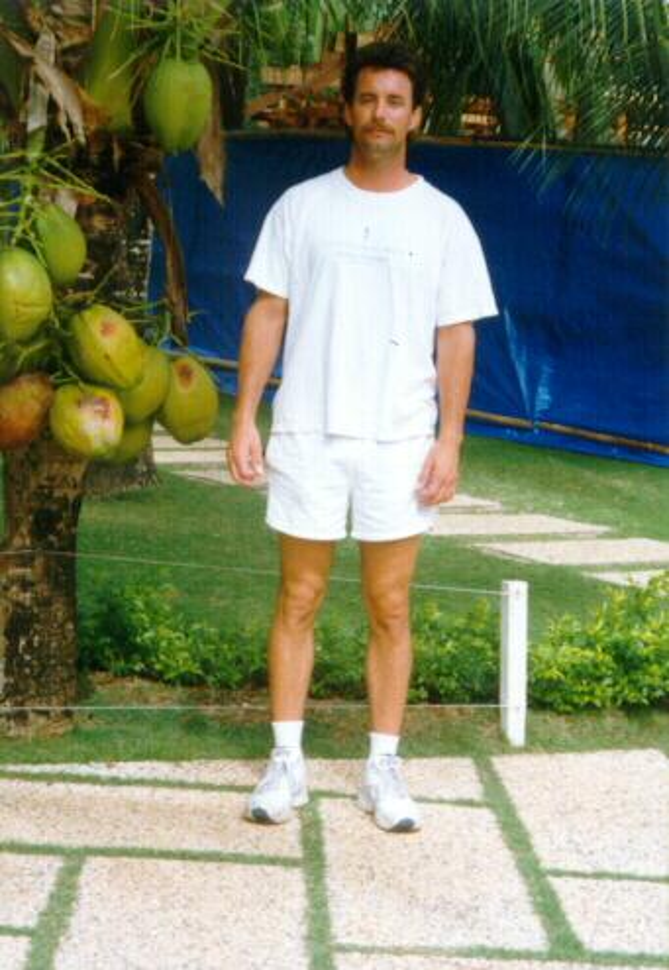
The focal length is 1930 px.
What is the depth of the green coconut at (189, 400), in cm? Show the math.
Edge pixels: (197, 359), (182, 443)
Physical size ≈ 20.0 cm
Apparent size = √((197 - 182)² + (443 - 359)²) = 85 px
Depth = focal length · physical size / apparent size = 1930 · 20.0 / 85 = 454.1 cm
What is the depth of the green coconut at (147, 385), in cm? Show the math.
Edge pixels: (165, 353), (127, 423)
Physical size ≈ 18.4 cm
Apparent size = √((165 - 127)² + (423 - 353)²) = 80 px
Depth = focal length · physical size / apparent size = 1930 · 18.4 / 80 = 443.9 cm
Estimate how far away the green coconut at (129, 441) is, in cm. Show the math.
Edge pixels: (145, 422), (119, 465)
Physical size ≈ 11.8 cm
Apparent size = √((145 - 119)² + (465 - 422)²) = 50 px
Depth = focal length · physical size / apparent size = 1930 · 11.8 / 50 = 455.5 cm
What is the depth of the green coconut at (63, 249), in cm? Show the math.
Edge pixels: (47, 203), (73, 282)
Physical size ≈ 18.4 cm
Apparent size = √((73 - 47)² + (282 - 203)²) = 83 px
Depth = focal length · physical size / apparent size = 1930 · 18.4 / 83 = 427.9 cm
